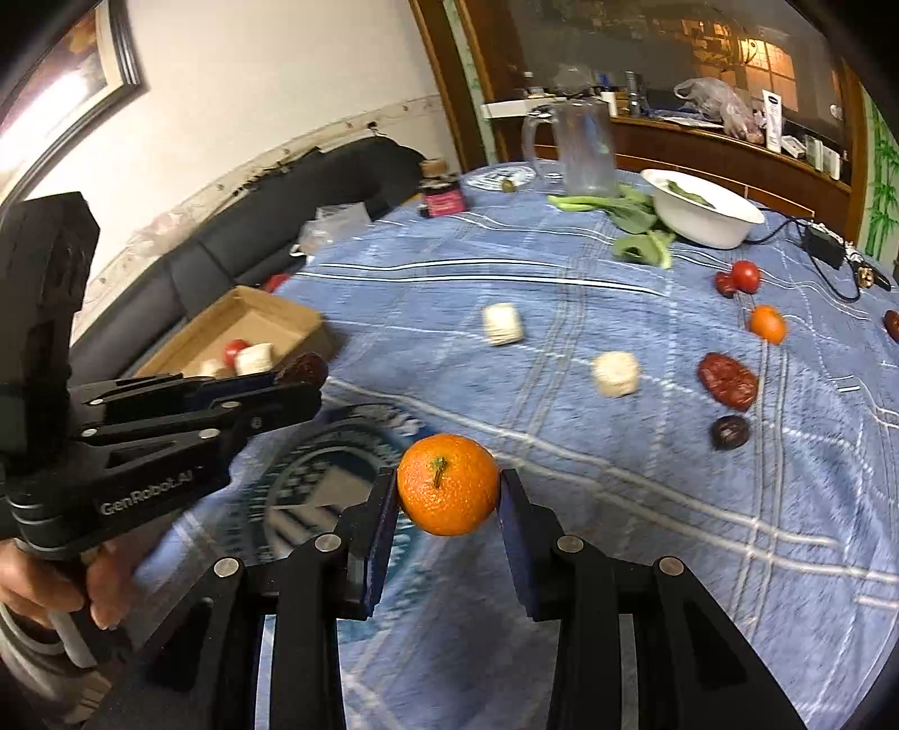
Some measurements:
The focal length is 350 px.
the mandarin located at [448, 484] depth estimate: 10.3 centimetres
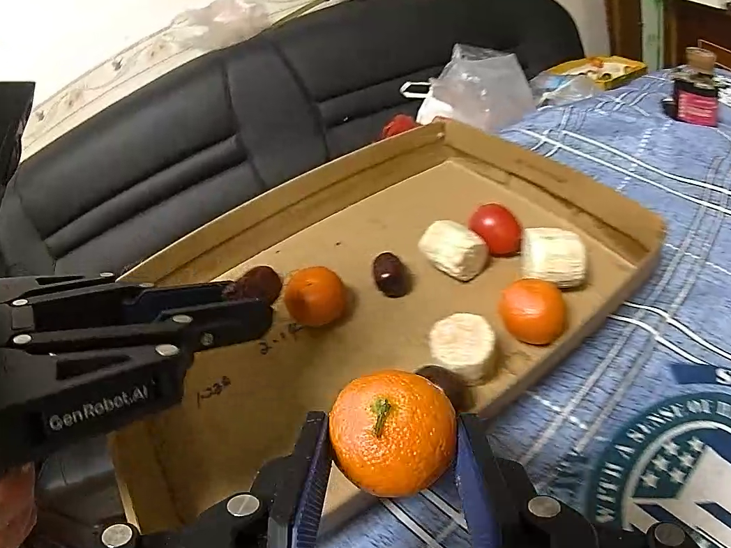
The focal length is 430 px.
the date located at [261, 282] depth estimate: 18.8 centimetres
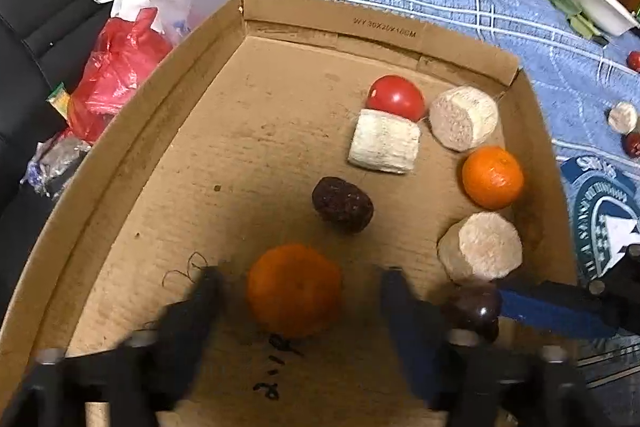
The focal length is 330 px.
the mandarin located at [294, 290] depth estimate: 10.1 centimetres
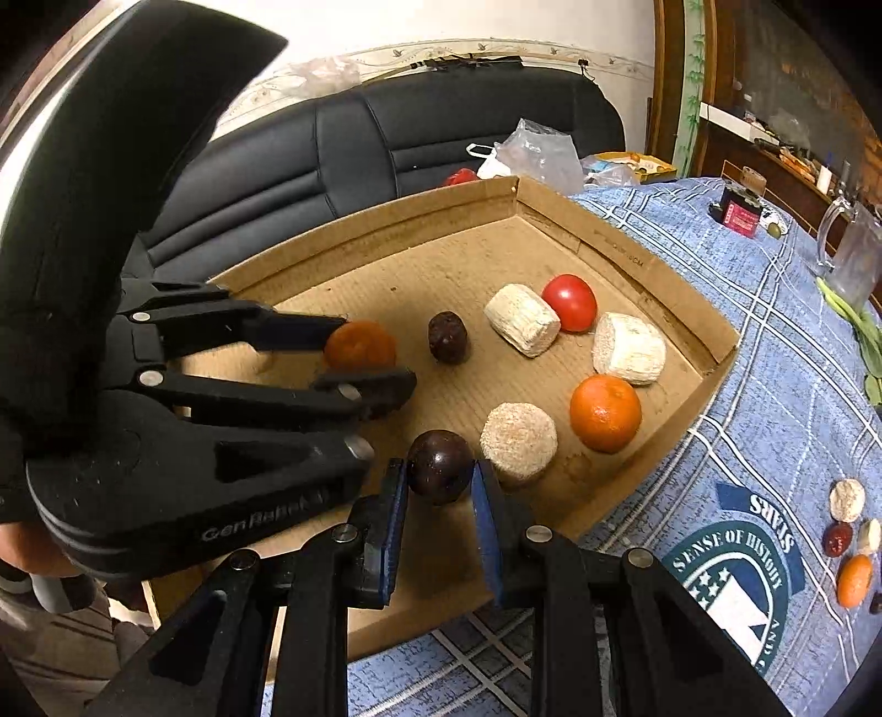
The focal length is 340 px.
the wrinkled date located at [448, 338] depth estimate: 15.5 centimetres
